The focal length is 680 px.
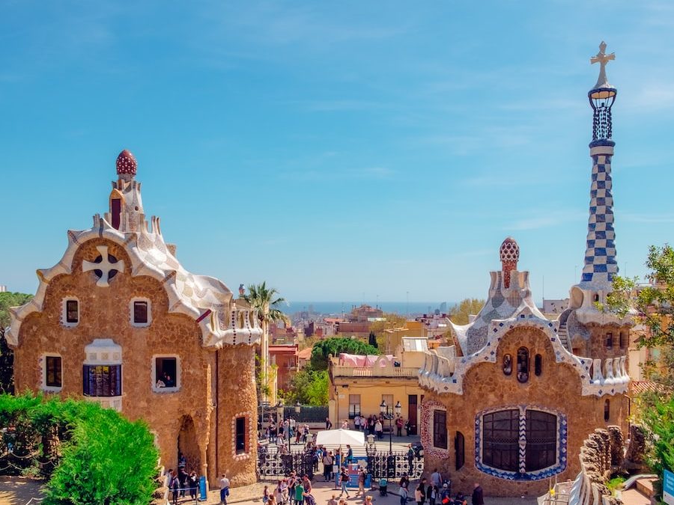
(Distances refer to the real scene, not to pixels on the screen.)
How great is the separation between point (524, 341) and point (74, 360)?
14497 mm

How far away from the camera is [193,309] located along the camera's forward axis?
72.6ft

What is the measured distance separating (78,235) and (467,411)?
45.6ft

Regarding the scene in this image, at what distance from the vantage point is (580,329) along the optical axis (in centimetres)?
2459

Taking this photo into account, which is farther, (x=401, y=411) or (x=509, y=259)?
(x=401, y=411)

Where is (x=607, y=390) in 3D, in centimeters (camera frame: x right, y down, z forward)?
(899, 460, 2254)

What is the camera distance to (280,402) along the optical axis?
34.1 meters

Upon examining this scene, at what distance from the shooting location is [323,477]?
2499cm

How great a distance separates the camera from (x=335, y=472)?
25048 millimetres

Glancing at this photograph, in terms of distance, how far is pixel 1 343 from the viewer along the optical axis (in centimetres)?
2781

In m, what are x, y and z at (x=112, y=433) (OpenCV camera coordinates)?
(-4.77, 3.86, 14.55)

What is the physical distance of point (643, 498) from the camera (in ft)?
51.1

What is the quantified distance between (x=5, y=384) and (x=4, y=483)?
11978mm

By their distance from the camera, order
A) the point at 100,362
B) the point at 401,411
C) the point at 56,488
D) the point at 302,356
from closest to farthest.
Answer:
the point at 56,488, the point at 100,362, the point at 401,411, the point at 302,356

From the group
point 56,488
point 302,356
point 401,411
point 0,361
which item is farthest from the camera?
point 302,356

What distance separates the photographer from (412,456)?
25.0m

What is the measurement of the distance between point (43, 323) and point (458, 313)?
156 ft

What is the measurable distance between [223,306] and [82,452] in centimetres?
1107

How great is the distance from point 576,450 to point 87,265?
1693cm

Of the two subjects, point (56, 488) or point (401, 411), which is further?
point (401, 411)

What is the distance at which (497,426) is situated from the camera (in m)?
22.6

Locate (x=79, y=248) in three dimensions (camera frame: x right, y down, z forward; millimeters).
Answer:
(-8187, -142, 21770)

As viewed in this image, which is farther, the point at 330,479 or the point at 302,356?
the point at 302,356
